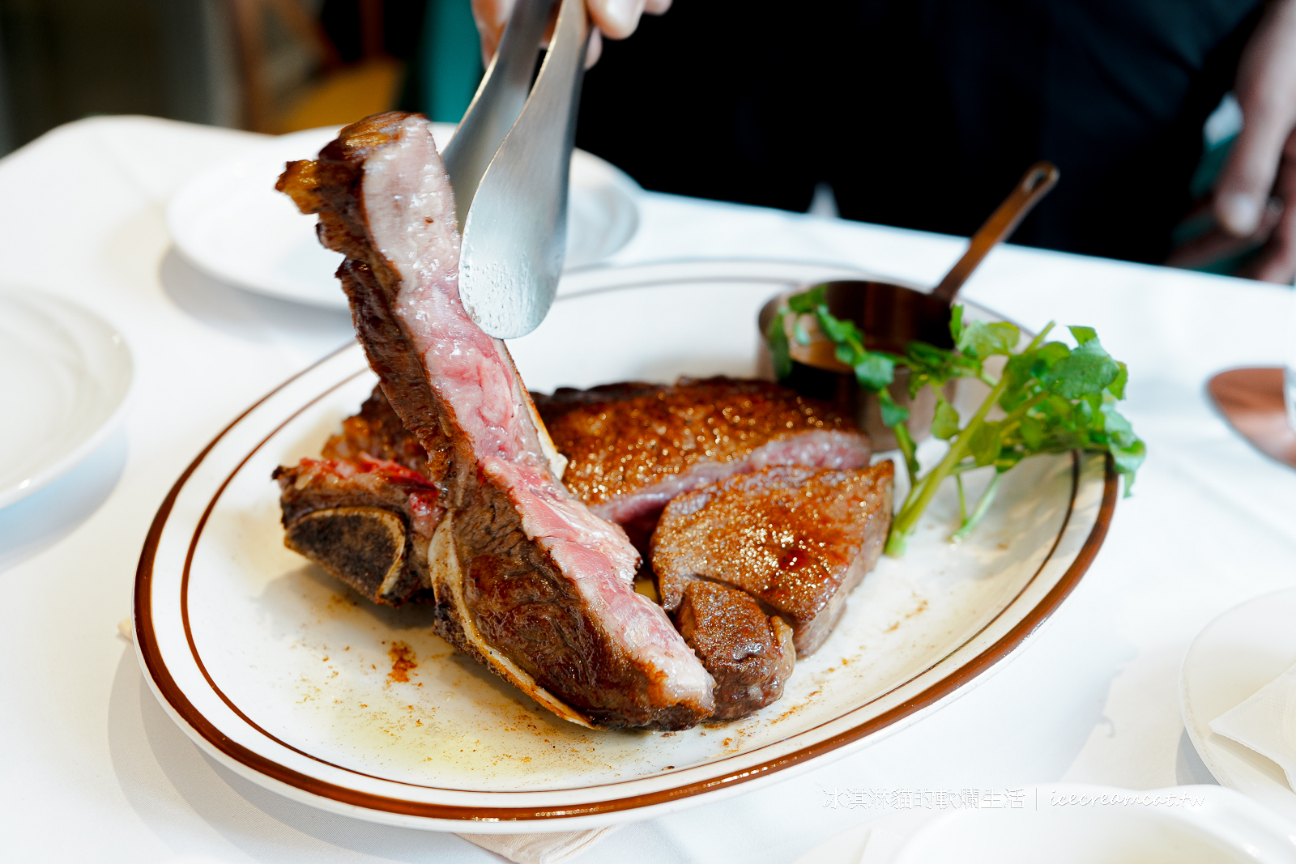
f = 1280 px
1. depth of the copper saucepan
Approximately 53.2 cm.
2. depth of the sliced steak slice at column 490, row 453
Approximately 38.8 cm.
3. depth of the white oval plate at column 477, row 728
Approximately 38.0 cm.
